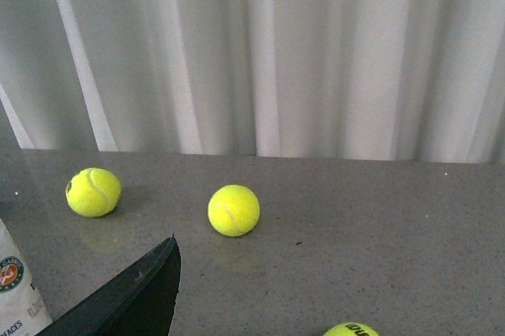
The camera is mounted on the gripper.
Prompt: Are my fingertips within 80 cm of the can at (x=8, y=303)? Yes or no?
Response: Yes

